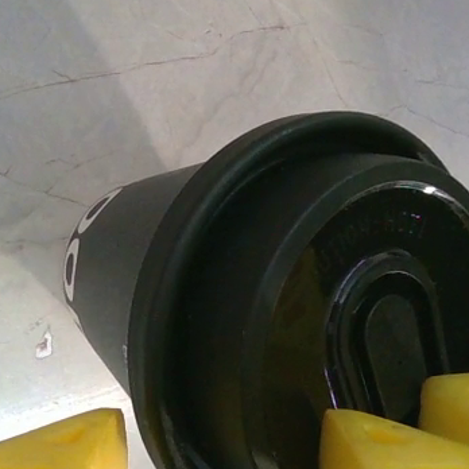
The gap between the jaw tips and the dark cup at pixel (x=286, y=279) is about 1.2 in.
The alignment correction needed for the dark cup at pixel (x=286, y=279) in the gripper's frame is 0.4 in to the right and 1.1 in up.
